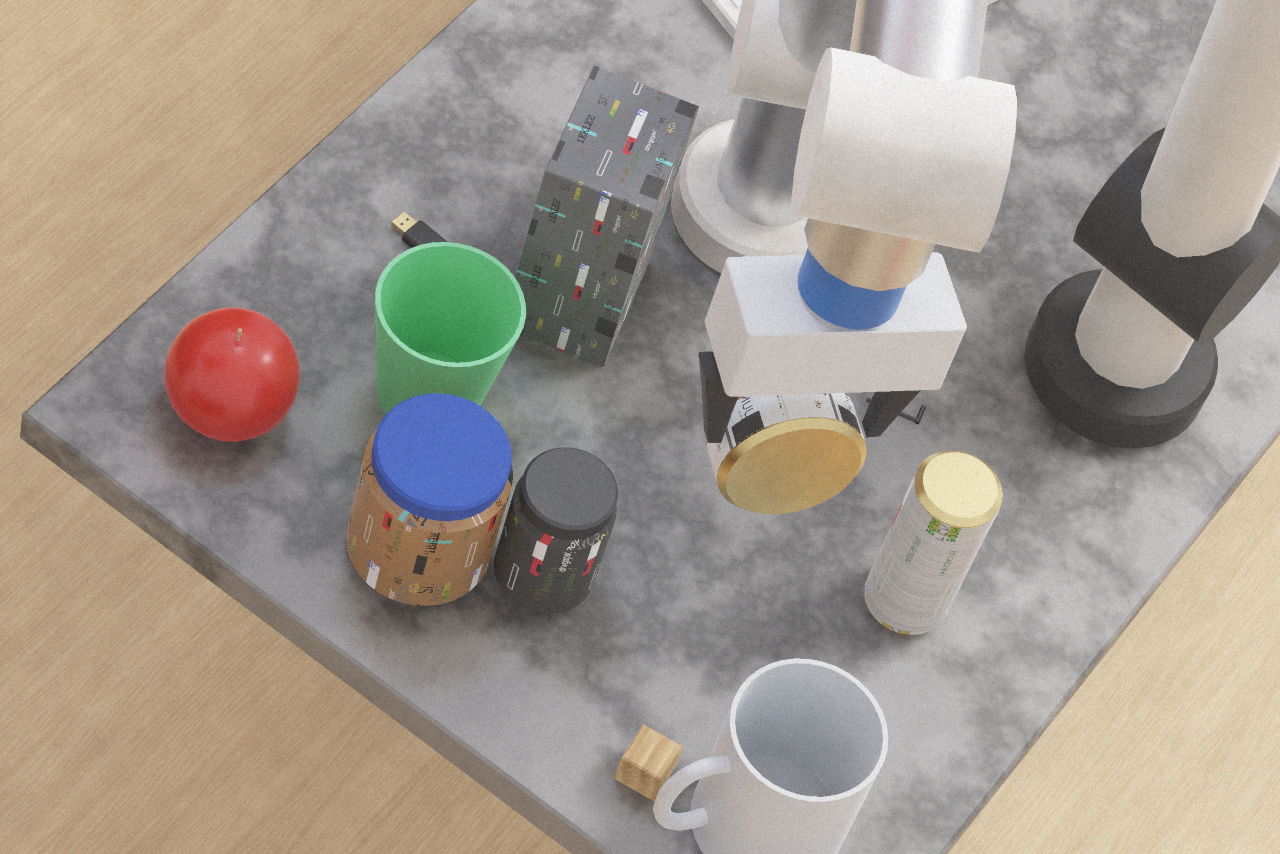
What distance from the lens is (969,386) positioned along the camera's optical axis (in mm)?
2389

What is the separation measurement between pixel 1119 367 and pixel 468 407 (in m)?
0.441

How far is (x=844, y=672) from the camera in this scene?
83.46 inches

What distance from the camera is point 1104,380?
7.767 feet

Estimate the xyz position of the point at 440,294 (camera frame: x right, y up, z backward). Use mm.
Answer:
(-122, 81, -2282)

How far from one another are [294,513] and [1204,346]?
600mm

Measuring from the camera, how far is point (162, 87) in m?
3.313

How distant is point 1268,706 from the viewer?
10.406 feet

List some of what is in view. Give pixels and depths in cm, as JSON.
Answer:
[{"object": "box", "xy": [600, 213], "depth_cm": 222.4}, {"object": "cube", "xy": [648, 762], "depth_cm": 216.2}]

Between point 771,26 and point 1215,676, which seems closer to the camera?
point 771,26

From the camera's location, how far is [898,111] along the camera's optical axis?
1.848 m

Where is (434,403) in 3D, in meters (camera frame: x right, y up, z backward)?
(-0.120, 0.014, -2.172)

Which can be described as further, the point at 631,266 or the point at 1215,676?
the point at 1215,676

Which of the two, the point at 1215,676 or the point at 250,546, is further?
the point at 1215,676

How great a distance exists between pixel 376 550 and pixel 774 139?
1.211ft

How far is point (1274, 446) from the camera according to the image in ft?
10.910

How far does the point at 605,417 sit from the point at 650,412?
29mm

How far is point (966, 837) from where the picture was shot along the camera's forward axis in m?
3.046
